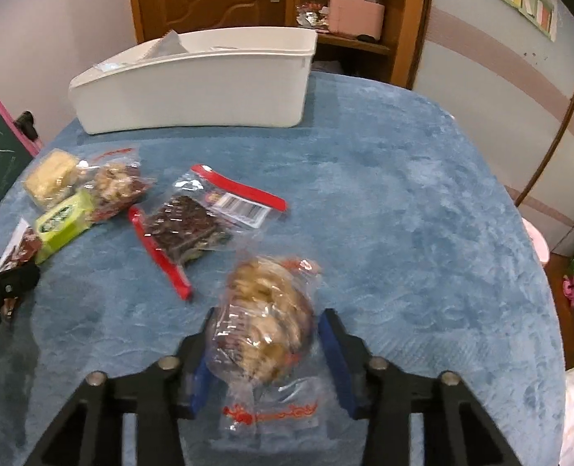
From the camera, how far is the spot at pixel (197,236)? 14.0 cm.
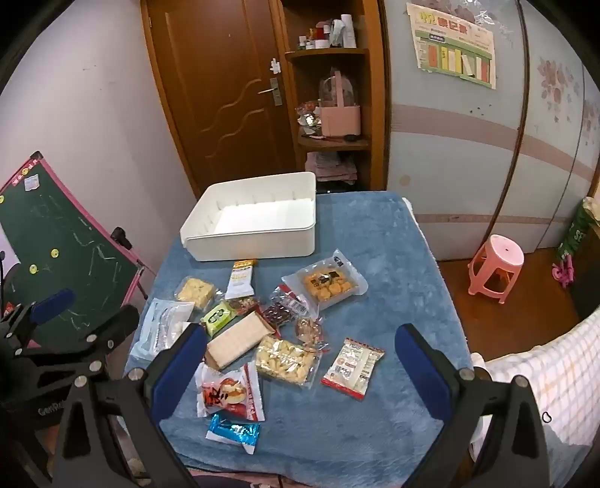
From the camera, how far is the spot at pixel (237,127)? 129.9 cm.
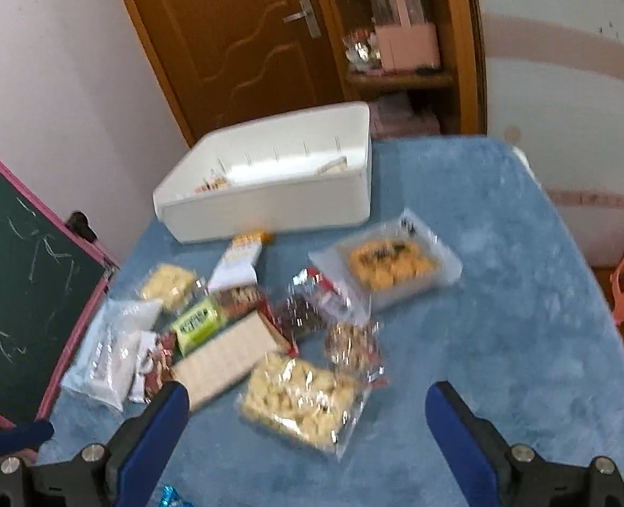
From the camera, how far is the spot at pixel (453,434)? 7.4 cm.
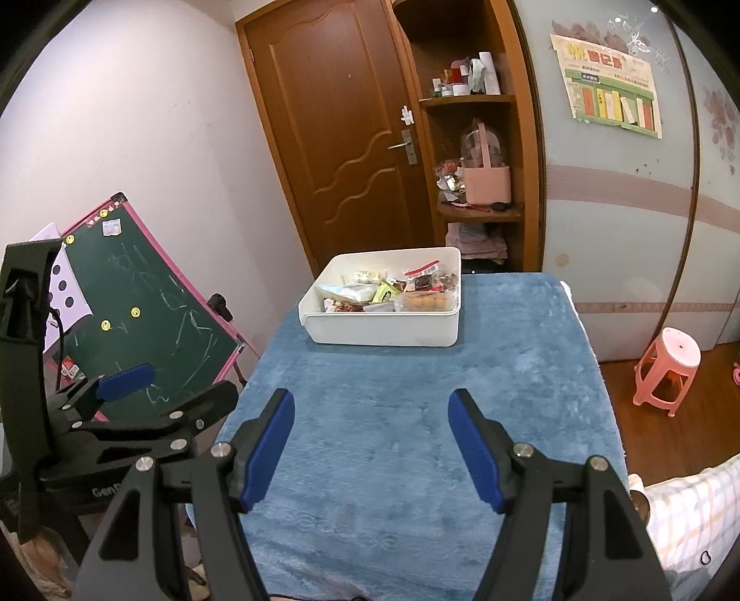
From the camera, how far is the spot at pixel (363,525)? 28.2 cm.
